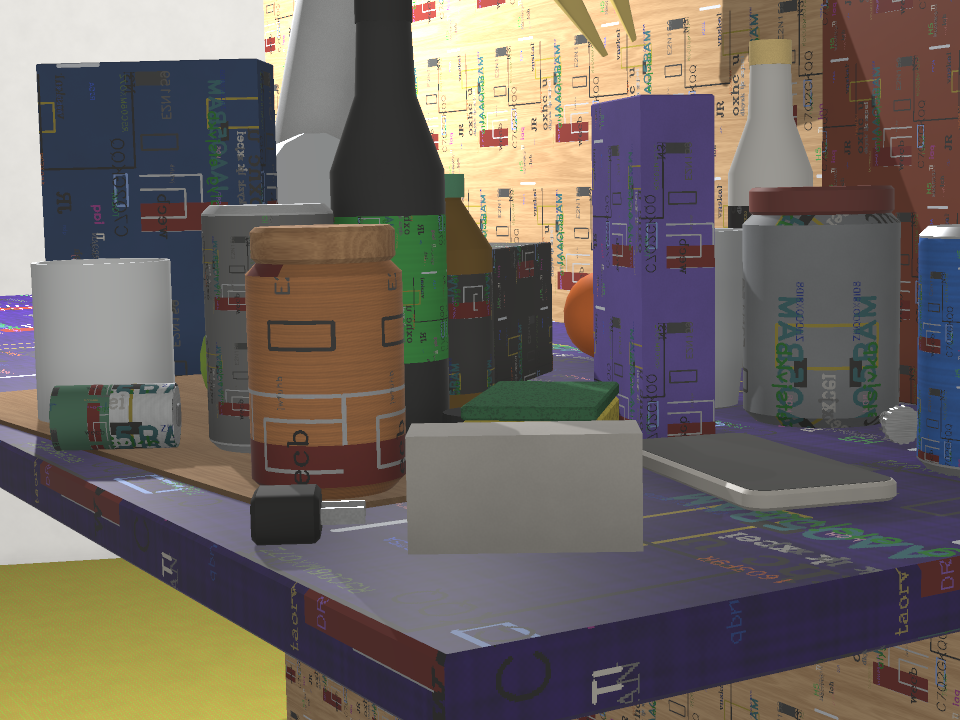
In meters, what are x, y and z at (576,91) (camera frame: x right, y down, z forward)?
(0.100, -0.279, 1.647)

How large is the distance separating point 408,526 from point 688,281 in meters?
0.280

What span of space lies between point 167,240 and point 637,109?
1.486 feet

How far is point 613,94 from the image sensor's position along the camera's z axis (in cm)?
159.2

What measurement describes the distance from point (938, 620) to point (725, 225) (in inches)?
36.90

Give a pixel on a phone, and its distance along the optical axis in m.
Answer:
[762, 472], 0.661 m

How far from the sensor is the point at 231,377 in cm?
78.0

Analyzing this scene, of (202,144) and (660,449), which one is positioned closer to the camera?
(660,449)

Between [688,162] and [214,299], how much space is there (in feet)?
0.803

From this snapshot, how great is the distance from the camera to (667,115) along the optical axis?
0.787m

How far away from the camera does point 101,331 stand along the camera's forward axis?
0.890 metres

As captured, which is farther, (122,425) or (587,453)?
(122,425)

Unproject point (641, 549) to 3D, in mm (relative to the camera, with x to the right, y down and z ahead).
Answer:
(58, 68, 570)

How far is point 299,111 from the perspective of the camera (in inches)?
53.25

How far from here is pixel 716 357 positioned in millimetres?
927

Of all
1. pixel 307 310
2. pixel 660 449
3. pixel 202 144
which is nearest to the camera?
pixel 307 310

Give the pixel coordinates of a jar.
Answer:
(821, 305)

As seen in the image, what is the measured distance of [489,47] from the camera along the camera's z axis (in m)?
1.786

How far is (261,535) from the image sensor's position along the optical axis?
58.5 cm
